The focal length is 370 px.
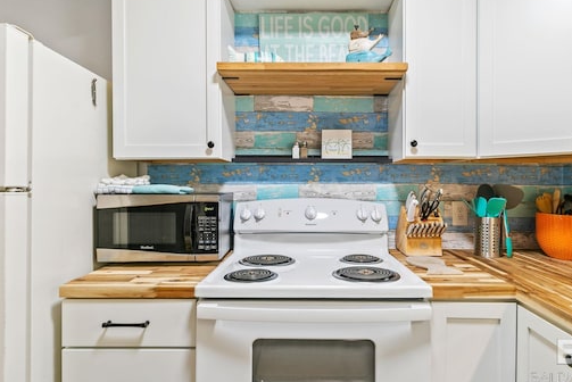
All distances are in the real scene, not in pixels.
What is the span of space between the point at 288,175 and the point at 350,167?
342 millimetres

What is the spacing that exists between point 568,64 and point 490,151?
1.42 ft

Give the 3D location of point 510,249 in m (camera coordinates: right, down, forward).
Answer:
(1.09, 0.28, 1.78)

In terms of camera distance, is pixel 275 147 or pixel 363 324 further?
pixel 275 147

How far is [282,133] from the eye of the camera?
2035mm

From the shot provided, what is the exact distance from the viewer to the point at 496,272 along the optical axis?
1.47m

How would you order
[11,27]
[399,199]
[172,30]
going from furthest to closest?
[399,199], [172,30], [11,27]

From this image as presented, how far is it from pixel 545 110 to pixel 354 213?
940 millimetres

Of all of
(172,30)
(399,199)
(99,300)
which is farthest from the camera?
(399,199)

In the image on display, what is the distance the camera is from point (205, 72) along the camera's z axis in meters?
1.67

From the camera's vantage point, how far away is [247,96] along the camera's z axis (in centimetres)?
204

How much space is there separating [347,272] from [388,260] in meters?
0.33

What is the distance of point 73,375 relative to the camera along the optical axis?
140 cm

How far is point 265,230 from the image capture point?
190cm

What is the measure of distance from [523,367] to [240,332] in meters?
0.95

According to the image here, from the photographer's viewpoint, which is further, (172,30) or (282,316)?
(172,30)

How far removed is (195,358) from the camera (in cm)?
138

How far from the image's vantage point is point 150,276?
1508 millimetres

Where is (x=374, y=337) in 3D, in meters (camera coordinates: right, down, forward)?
(0.30, 0.49, 1.29)

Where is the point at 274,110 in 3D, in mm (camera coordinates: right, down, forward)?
(-59, -440, 2033)

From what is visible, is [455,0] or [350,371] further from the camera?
[455,0]

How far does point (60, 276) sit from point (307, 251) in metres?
1.03

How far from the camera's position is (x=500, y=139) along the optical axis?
1549 millimetres
